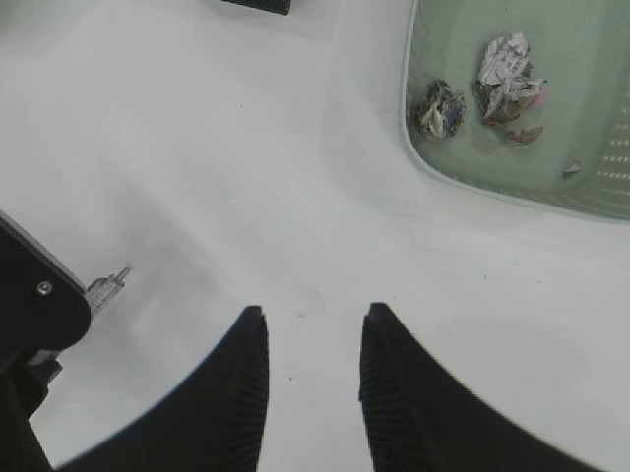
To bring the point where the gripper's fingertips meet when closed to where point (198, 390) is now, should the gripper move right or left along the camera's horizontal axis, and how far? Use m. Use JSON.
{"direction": "left", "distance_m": 0.018}

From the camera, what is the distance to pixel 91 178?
1.118 feet

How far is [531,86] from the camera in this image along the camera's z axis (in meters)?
0.292

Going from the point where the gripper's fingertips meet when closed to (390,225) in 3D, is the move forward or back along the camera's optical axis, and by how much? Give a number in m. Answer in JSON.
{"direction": "forward", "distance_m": 0.205}

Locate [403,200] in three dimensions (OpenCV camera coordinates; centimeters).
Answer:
(5.8, -1.2, 32.6)

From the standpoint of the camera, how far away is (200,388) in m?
0.080

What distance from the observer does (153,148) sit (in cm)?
33.7

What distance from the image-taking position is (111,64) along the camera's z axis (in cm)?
33.9

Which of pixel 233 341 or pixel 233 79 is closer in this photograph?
pixel 233 341

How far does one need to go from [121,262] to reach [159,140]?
0.293 feet

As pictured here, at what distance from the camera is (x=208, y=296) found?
0.335 m

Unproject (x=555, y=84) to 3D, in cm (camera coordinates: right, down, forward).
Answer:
(15.5, -8.7, 31.7)

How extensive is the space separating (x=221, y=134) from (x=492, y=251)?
0.199m

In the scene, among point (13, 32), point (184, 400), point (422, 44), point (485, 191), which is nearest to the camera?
point (184, 400)

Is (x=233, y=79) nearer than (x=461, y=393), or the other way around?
(x=461, y=393)

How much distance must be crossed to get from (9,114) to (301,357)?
26.8 centimetres

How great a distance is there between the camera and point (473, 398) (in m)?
0.078

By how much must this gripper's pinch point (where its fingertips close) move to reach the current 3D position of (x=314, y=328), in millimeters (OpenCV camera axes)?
(-1, 51, 210)

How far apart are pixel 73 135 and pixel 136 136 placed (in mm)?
45

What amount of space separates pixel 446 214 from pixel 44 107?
28.9 cm

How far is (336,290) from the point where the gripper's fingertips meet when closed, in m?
0.210

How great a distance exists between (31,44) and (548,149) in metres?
0.362

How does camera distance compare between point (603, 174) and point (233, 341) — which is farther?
point (603, 174)

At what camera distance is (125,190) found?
339 mm

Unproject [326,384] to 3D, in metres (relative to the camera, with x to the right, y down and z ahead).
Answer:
(0.006, 0.114, 0.331)

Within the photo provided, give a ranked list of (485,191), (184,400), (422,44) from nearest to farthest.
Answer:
1. (184,400)
2. (485,191)
3. (422,44)

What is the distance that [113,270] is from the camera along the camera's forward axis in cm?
33.9
